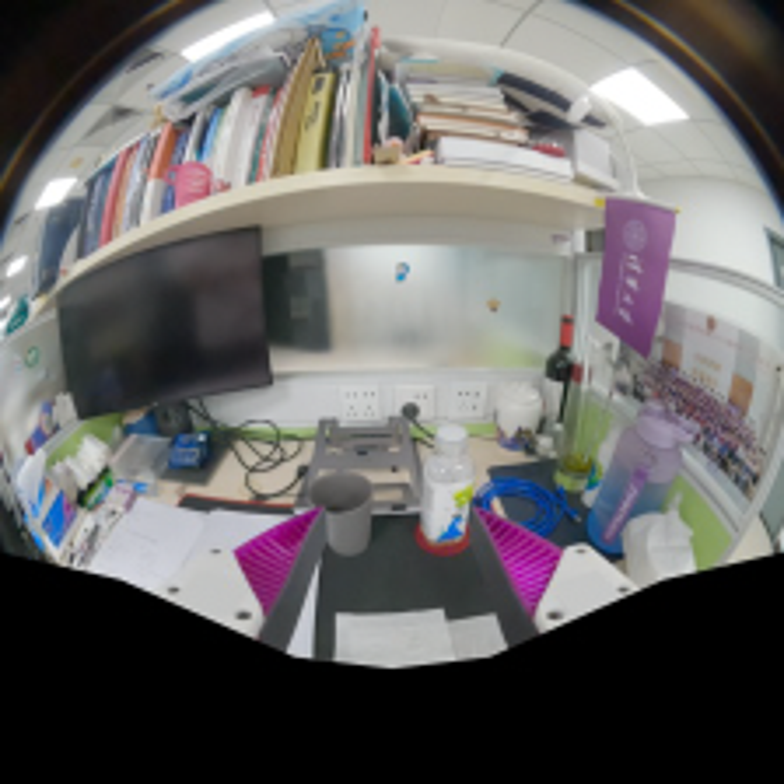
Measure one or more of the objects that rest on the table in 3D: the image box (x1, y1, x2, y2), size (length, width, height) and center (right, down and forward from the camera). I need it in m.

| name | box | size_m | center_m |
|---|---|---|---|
| gray cup | [312, 472, 374, 556] | [0.083, 0.078, 0.105] | [-0.060, 0.174, 0.392] |

